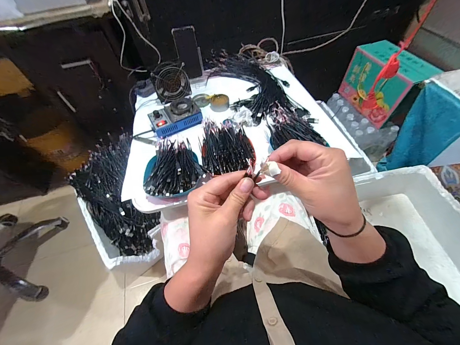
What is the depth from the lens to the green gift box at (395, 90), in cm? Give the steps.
Opposite edges: (411, 53), (357, 111)
Physical size across the view ≈ 37.4 cm
Apparent size = √((411 - 357)² + (111 - 53)²) = 79 px
Focal length ≈ 200 px
Depth = focal length × physical size / apparent size = 200 × 37.4 / 79 = 94.7 cm
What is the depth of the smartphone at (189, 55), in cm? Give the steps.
Opposite edges: (181, 26), (195, 78)
Physical size across the view ≈ 19.4 cm
Apparent size = √((195 - 181)² + (78 - 26)²) = 54 px
Depth = focal length × physical size / apparent size = 200 × 19.4 / 54 = 71.9 cm
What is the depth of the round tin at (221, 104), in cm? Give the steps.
Opposite edges: (210, 103), (229, 103)
Physical size across the view ≈ 6.6 cm
Apparent size = 229 - 210 = 19 px
Depth = focal length × physical size / apparent size = 200 × 6.6 / 19 = 69.5 cm
